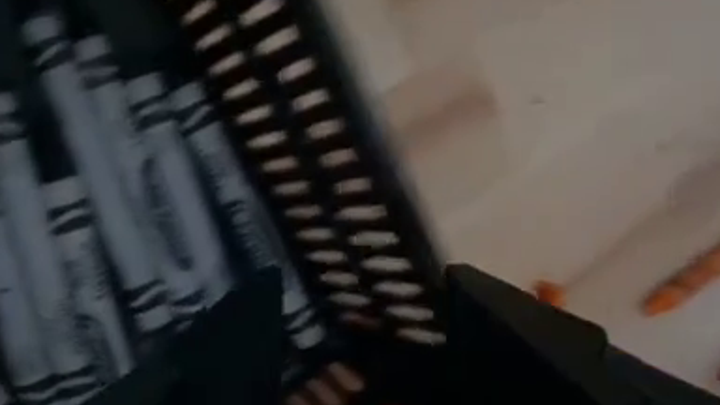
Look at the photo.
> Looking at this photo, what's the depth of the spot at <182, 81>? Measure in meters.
0.144m
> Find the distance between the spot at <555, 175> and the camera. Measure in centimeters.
22.0cm
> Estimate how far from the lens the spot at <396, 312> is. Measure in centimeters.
14.6cm
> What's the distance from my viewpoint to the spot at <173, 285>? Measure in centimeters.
14.7cm
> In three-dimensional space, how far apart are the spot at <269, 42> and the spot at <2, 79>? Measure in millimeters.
60mm
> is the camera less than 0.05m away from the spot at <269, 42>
No
